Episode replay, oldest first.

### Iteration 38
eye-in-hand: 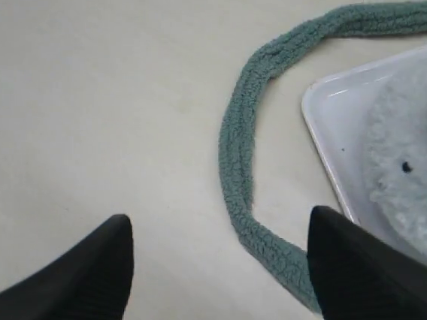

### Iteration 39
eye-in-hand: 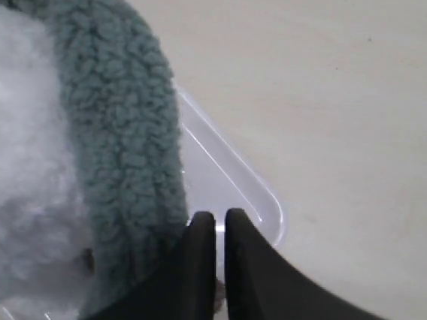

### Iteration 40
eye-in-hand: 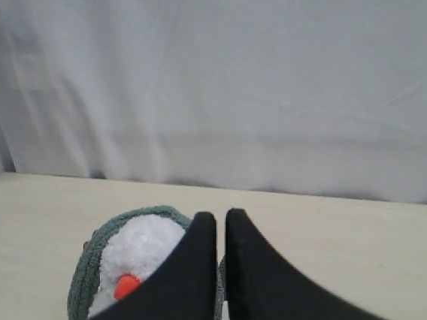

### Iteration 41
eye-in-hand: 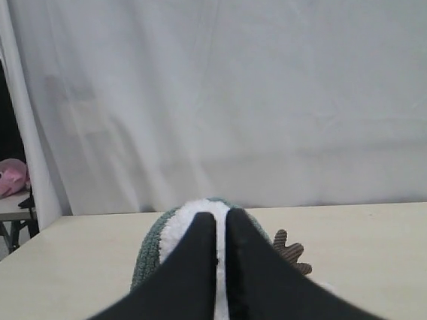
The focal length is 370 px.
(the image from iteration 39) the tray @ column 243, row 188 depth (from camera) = 290 mm
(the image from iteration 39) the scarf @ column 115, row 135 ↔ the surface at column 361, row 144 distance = 247 mm
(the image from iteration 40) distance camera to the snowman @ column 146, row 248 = 378 mm
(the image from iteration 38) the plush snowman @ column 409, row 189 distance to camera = 231 mm
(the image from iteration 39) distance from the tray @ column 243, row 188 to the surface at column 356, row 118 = 115 mm
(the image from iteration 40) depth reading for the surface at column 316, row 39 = 592 mm
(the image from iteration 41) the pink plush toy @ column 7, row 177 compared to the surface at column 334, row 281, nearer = The surface at column 334, row 281
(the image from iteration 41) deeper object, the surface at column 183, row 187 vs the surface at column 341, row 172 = The surface at column 183, row 187
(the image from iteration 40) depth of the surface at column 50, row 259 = 640 mm
